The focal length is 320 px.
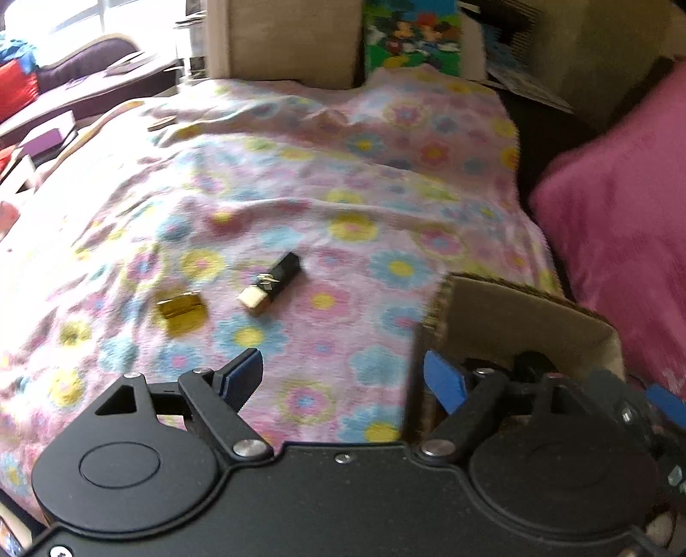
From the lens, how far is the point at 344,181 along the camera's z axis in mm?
463

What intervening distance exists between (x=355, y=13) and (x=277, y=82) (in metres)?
0.27

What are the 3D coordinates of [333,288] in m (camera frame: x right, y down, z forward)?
(-0.013, 0.009, 0.344)

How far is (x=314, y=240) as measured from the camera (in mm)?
380

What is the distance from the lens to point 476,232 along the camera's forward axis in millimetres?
432

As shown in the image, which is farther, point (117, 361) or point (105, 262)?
point (105, 262)

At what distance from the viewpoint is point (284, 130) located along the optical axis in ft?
1.78

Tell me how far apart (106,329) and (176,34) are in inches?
45.75

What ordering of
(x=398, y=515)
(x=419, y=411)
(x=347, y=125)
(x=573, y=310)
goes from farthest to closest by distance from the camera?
(x=347, y=125) → (x=573, y=310) → (x=419, y=411) → (x=398, y=515)

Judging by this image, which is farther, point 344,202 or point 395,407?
point 344,202

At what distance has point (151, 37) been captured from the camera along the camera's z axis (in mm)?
1019

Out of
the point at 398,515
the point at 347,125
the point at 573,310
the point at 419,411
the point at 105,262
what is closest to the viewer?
the point at 398,515

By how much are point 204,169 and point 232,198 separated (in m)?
0.09

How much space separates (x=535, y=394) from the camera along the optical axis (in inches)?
3.18

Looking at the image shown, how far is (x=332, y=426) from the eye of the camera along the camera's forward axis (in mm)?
266

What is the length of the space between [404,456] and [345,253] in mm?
318

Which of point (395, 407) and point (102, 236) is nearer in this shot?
point (395, 407)

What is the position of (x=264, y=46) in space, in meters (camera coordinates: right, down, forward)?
(-0.208, -0.594, 0.637)

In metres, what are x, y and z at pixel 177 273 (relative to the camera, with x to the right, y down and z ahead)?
(-0.198, -0.008, 0.340)

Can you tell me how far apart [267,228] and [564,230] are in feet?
1.52

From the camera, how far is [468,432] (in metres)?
0.07

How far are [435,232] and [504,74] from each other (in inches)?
24.17

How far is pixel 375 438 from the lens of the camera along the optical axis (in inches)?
10.31
